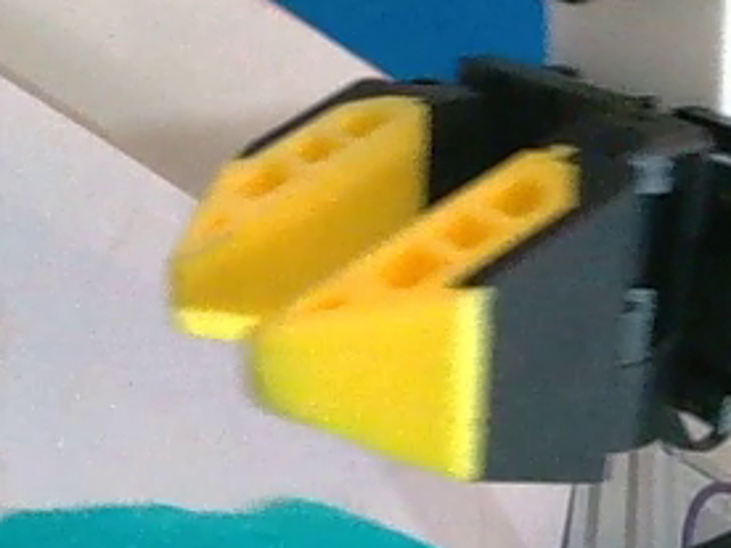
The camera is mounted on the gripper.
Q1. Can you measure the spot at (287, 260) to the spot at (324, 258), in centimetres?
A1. 0.8 centimetres

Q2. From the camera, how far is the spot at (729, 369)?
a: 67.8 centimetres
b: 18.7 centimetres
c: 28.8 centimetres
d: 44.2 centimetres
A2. b

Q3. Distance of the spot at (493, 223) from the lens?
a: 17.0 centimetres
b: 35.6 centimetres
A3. a

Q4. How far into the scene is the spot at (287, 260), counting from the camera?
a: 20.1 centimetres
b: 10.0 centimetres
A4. a

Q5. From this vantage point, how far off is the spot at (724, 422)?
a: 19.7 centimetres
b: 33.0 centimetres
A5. a

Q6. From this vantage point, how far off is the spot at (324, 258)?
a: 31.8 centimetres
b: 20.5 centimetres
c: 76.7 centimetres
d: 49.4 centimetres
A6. b

